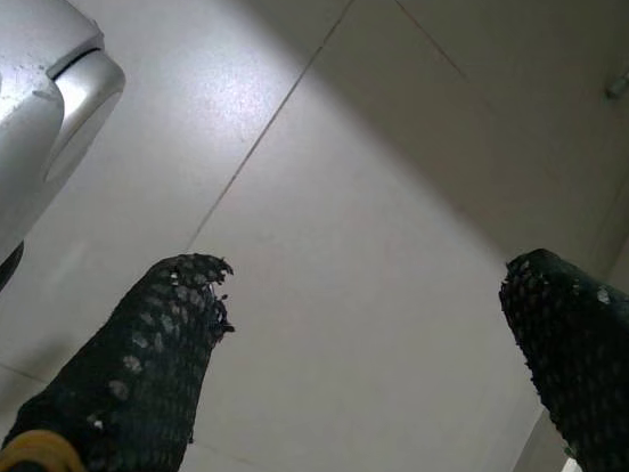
Prompt: Check: the spot at pixel (x=293, y=336) nearer than 40 inches to camera?
[A] Yes
[B] No
Response: A

Prompt: Between the spot at pixel (x=618, y=82) and the spot at pixel (x=294, y=418), which is at greater depth?
[A] the spot at pixel (x=294, y=418)
[B] the spot at pixel (x=618, y=82)
Response: B

Prompt: Let me know the depth of the spot at pixel (x=350, y=138).
[A] 4.3 inches
[B] 23.5 inches
[C] 7.6 inches
[D] 13.4 inches
Response: B

Prompt: In this picture, how far from the camera is the spot at pixel (x=627, y=219)?
[A] 15.4 inches
[B] 22.7 inches
[C] 33.5 inches
[D] 10.4 inches
Response: C

Prompt: Which of the spot at pixel (x=342, y=225) and the spot at pixel (x=162, y=291) is at the greater distance from the camera?
[A] the spot at pixel (x=342, y=225)
[B] the spot at pixel (x=162, y=291)
Response: A

Prompt: Now find how far the spot at pixel (x=294, y=418) is from the spot at pixel (x=162, y=291).
[A] 39.8 inches
[B] 22.6 inches
[C] 69.9 inches
Response: B

Prompt: Judging from the image, how far is the spot at pixel (x=350, y=138) from the spot at pixel (x=342, y=225)?
[A] 4.4 inches
[B] 7.8 inches
Response: A

